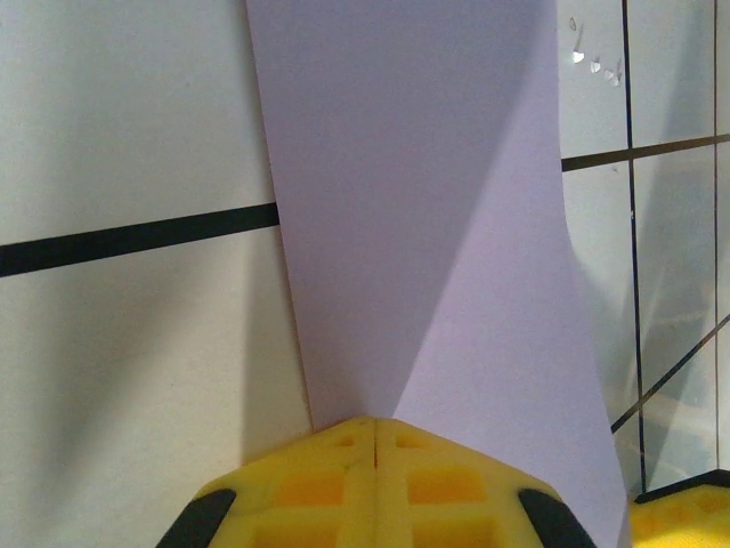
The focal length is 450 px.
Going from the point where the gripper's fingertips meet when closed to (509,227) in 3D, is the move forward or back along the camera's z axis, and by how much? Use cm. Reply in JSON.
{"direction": "forward", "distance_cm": 2.8}

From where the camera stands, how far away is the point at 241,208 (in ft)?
0.249

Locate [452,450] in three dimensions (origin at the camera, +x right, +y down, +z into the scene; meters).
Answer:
(0.015, 0.029, 0.076)

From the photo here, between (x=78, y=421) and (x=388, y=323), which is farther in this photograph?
(x=388, y=323)

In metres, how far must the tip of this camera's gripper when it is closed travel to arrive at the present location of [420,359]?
0.022

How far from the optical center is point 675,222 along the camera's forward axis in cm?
19.6

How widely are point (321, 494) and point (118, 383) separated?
3.6cm

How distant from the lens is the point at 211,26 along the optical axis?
0.071 meters

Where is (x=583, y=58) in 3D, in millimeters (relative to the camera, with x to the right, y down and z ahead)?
(69, -69, 141)

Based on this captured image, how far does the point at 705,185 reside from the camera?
0.218 meters

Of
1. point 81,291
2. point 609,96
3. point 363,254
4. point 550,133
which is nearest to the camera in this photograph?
point 81,291

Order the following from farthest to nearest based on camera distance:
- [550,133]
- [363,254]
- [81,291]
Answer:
1. [550,133]
2. [363,254]
3. [81,291]

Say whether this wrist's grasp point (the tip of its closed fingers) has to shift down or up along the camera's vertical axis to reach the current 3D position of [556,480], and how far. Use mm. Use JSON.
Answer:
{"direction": "down", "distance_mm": 32}

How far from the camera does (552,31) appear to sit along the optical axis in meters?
0.129

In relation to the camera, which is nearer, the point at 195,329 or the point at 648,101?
the point at 195,329

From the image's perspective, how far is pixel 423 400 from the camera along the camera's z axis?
105 millimetres

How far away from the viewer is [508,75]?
0.118 m

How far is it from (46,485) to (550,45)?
15.2 cm

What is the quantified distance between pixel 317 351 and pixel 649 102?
16.8cm

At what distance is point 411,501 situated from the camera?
7.0 centimetres

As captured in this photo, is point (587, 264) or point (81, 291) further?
point (587, 264)

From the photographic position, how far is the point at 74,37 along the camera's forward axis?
6.0cm

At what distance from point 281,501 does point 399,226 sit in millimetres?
57

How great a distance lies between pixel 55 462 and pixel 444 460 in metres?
0.057

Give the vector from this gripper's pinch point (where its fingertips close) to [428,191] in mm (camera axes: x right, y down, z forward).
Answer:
(13, -54, 9)

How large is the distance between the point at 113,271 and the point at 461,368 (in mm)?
81

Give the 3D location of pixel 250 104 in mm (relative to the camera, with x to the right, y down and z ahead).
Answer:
(-19, -29, 76)
